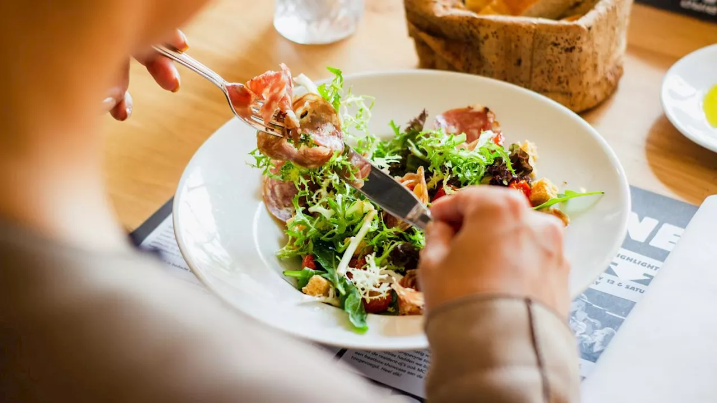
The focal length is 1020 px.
- Estimate the physical length of the white plate located at x=256, y=239 from the picture. Report lengths in inches. Tell me briefly.
- Roughly 11.0in.
- Distance of the white plate located at x=256, y=239 from the lens (inches)? Answer in a sentence.
- The camera is 25.4in from the white plate located at x=256, y=239.
